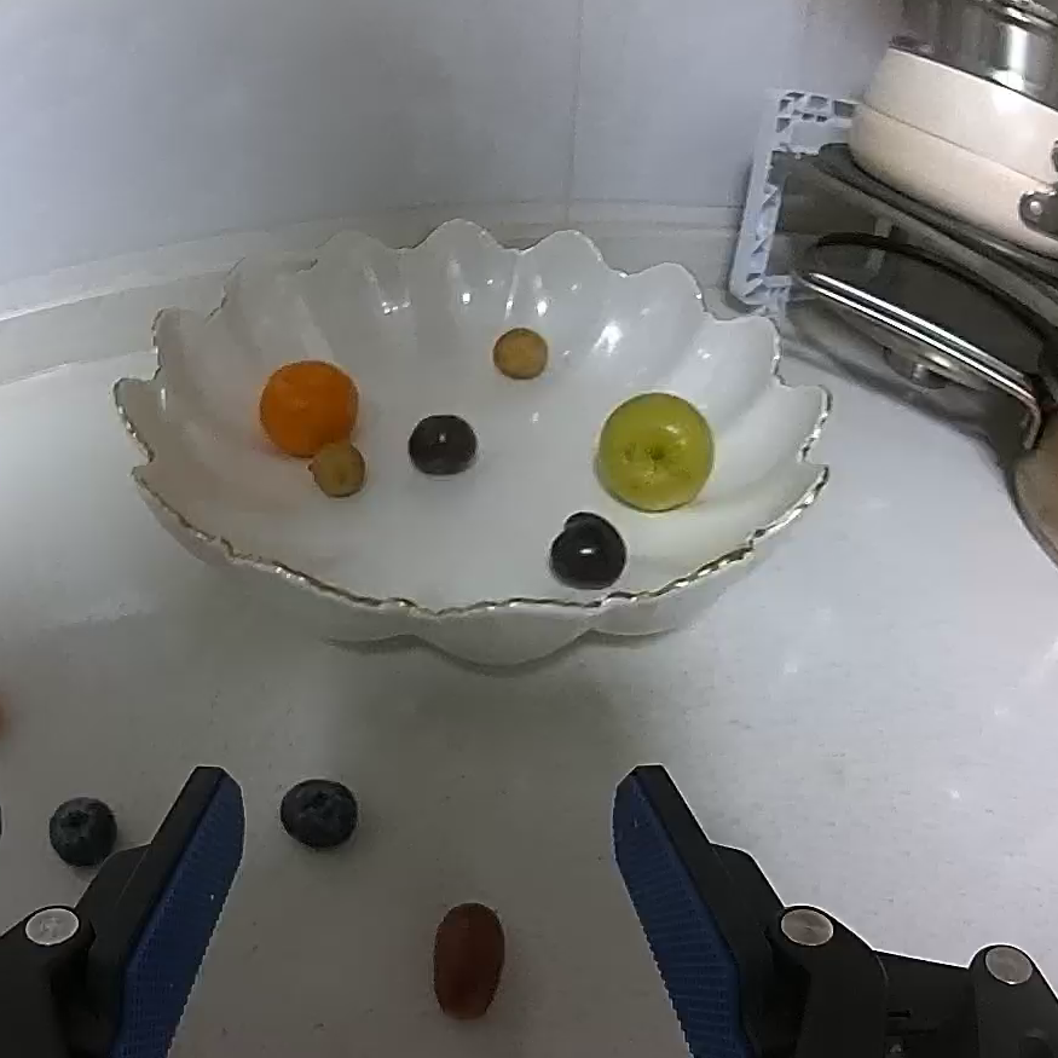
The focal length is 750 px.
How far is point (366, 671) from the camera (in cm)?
25.7
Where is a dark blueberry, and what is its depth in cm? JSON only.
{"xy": [319, 813], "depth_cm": 20.4}
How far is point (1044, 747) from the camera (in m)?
0.222
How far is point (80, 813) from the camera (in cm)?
20.0
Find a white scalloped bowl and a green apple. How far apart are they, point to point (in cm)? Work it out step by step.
White scalloped bowl: at (440, 561), depth ~ 28.5 cm
Green apple: at (655, 441), depth ~ 27.8 cm
Gap across the image ~ 9.6 cm
Depth gap = 28.5 - 27.8 = 0.7 cm
Straight-line distance = sqrt(gap across the image**2 + depth gap**2) = sqrt(9.6**2 + 0.7**2) = 9.6 cm
